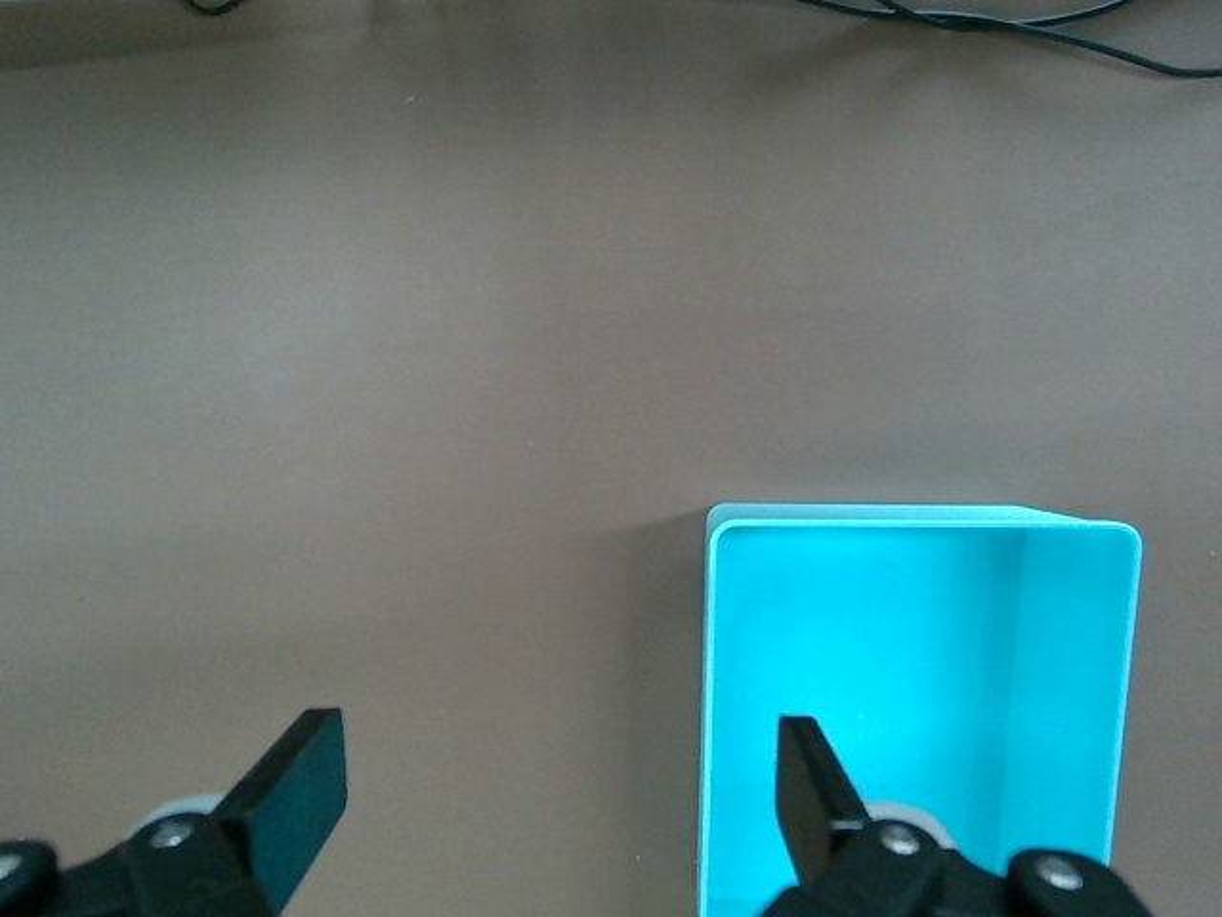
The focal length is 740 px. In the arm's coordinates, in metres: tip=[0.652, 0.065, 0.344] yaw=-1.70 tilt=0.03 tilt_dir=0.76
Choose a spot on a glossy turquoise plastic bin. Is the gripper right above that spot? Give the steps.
Glossy turquoise plastic bin: pixel (951, 640)
Where the gripper would land: (608, 500)
Offset right in the image ≈ 0.241 m
Offset up in the image ≈ -0.102 m
Image right, in the arm's axes = (cos(yaw), sin(yaw)) = (cos(-1.70), sin(-1.70)) = (-0.129, -0.992)
Image up, in the arm's axes = (-sin(yaw), cos(yaw)) = (0.992, -0.129)
Move = offset right * image right + offset up * image up = 0.241 * (-0.129, -0.992) + (-0.102) * (0.992, -0.129) = (-0.132, -0.226) m
Target = tip + move = (0.652, 0.065) + (-0.132, -0.226) = (0.520, -0.161) m
Length of the move = sqrt((-0.132)^2 + (-0.226)^2) = 0.262 m
Lined up (within 0.02 m)? 0.262 >= 0.02, so no
